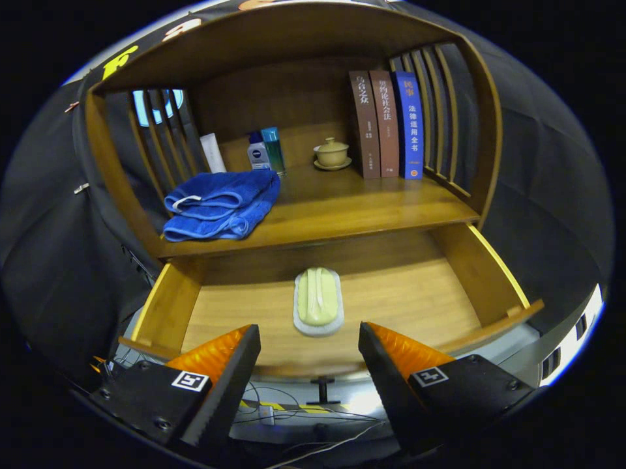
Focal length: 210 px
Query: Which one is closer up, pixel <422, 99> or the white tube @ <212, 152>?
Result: pixel <422, 99>
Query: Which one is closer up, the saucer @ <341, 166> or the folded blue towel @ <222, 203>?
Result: folded blue towel
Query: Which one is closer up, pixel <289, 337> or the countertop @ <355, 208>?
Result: pixel <289, 337>
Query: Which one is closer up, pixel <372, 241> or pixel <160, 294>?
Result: pixel <160, 294>
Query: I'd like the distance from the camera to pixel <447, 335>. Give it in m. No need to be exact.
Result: 0.24
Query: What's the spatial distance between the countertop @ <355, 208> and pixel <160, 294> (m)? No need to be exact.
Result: 0.35
